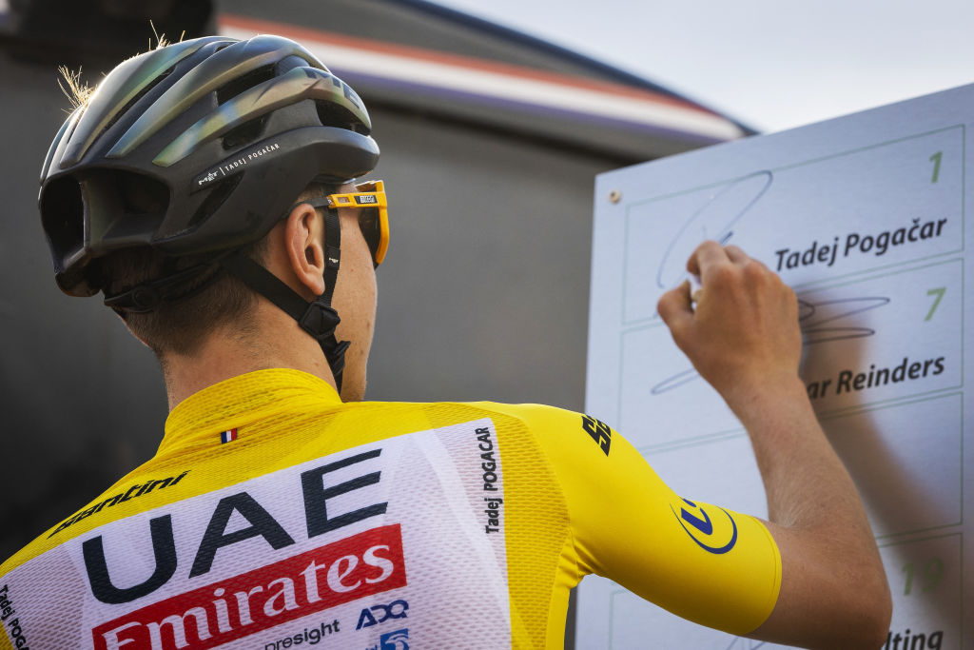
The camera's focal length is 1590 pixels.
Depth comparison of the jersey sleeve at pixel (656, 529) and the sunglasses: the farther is the sunglasses.
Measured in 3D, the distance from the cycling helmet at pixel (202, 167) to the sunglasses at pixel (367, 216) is 5.8 in.
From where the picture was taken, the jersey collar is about 45.4 in away.
